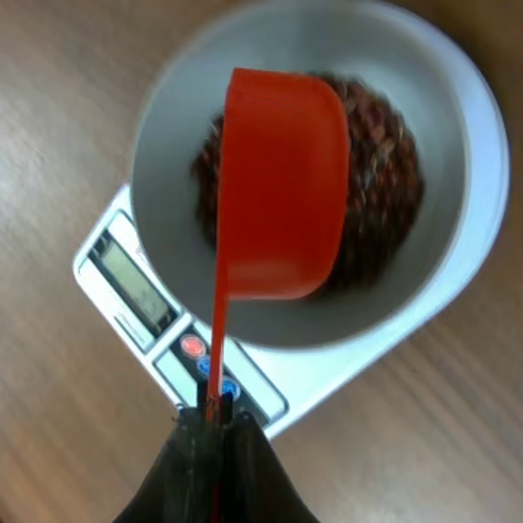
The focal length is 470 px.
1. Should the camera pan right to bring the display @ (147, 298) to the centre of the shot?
no
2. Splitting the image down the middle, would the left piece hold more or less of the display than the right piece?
more
